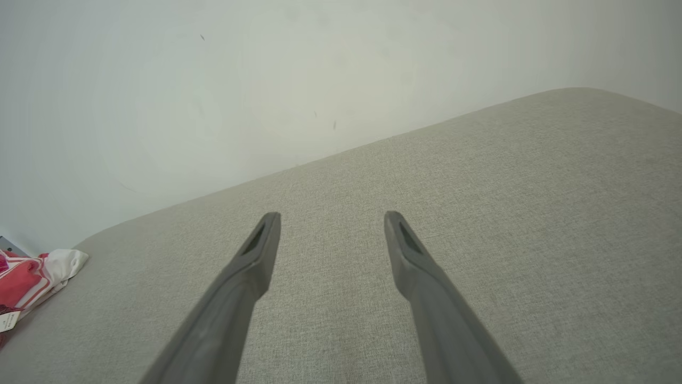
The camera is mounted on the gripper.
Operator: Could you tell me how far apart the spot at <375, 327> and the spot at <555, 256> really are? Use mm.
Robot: 137 millimeters
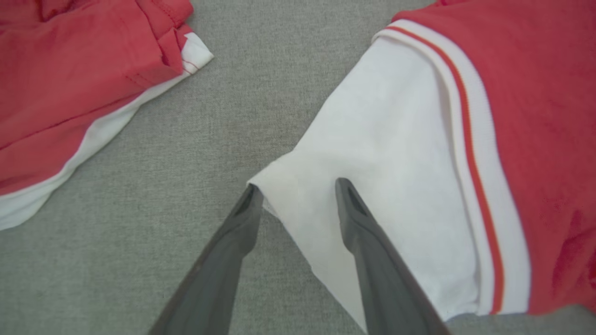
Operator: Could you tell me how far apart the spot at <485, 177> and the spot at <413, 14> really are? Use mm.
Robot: 88 millimeters
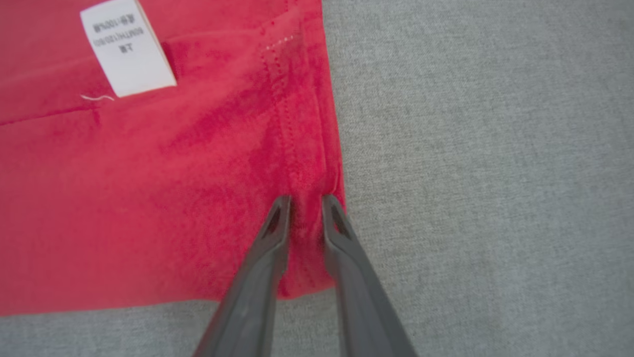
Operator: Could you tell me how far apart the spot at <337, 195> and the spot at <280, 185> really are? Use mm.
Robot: 23 millimeters
